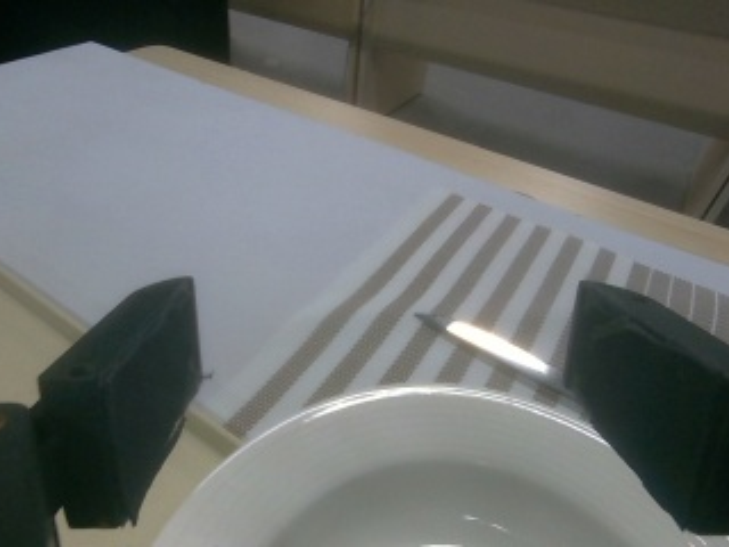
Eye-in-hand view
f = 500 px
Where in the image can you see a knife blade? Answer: (493, 343)
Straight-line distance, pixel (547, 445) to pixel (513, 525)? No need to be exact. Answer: 0.03 meters
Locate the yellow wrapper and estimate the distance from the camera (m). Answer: no yellow wrapper in this image
